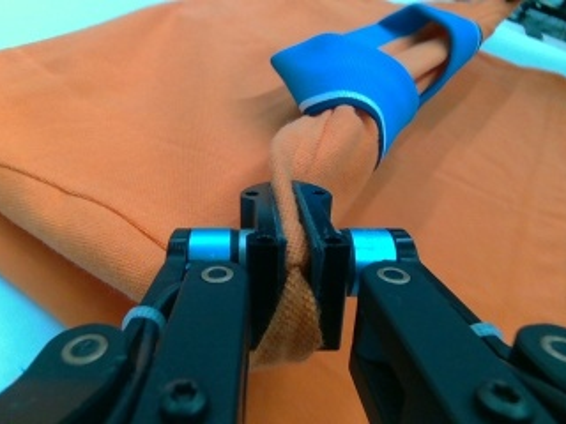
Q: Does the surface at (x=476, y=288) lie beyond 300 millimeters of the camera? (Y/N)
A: N.
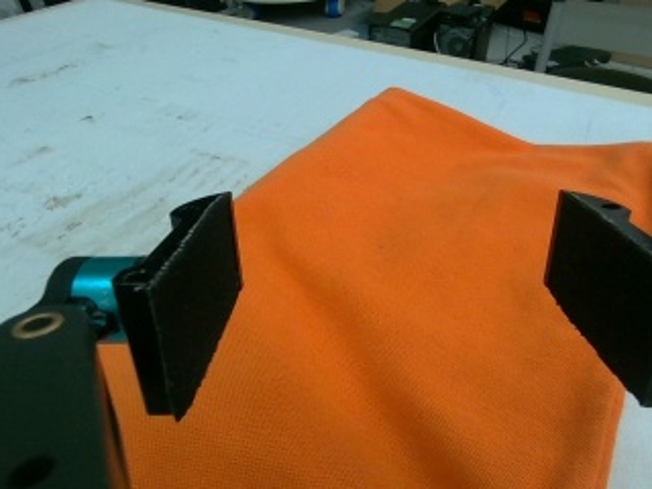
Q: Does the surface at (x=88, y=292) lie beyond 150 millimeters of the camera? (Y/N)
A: N.
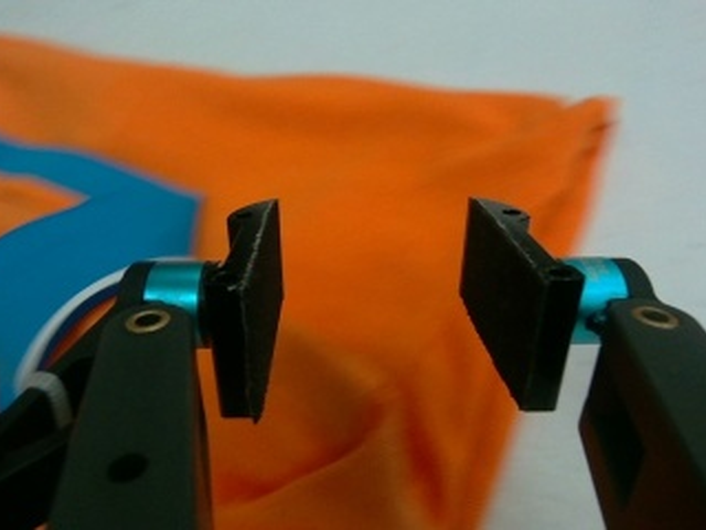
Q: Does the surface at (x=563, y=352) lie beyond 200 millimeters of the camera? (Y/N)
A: N.
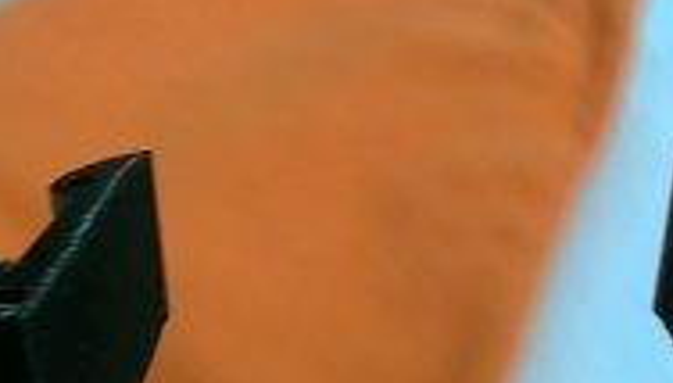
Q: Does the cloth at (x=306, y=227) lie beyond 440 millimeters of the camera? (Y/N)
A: N.
